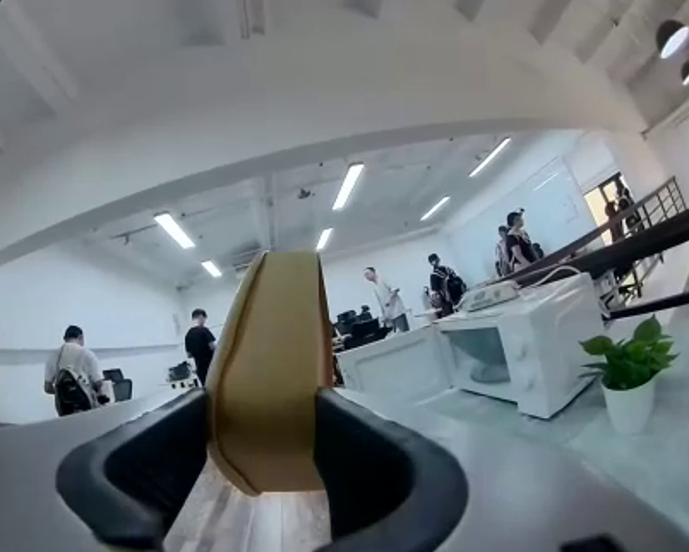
Question: Distance of the spot at 242,126 from the lens? Measure in metres. Just the number.
Answer: 1.40

Question: Distance of the spot at 74,163 from the lens? Measure in metres. Just the number.
Answer: 1.04

Question: Distance of the spot at 359,55 from the lens? Measure in metres. Just the number.
Answer: 1.77

Question: Distance of the spot at 225,390 from the lens? Measure in metres. Just the number.
Answer: 0.09

Question: Distance of the spot at 365,328 from the lens? Measure in metres. Just the number.
Answer: 2.66

Question: Distance of the spot at 53,175 from the lens? Measure in metres. Just the number.
Answer: 0.98

